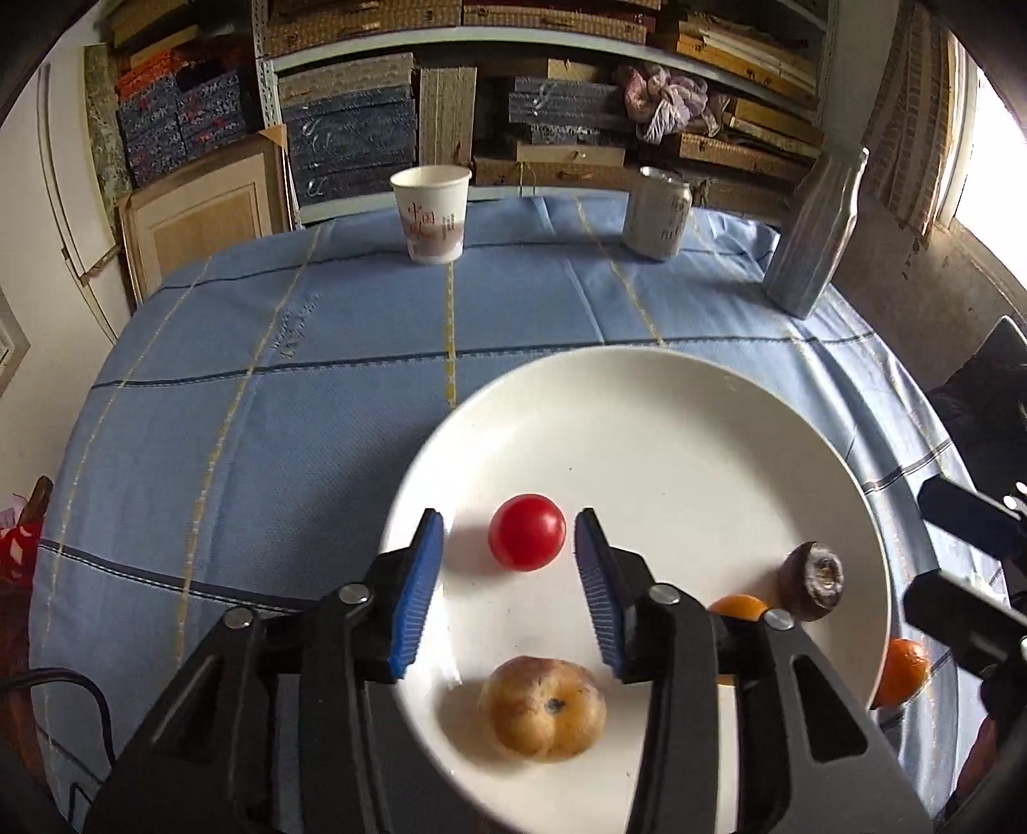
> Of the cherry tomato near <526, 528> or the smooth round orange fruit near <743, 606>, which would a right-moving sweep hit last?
the smooth round orange fruit
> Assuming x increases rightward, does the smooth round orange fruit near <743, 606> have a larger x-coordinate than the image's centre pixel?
yes
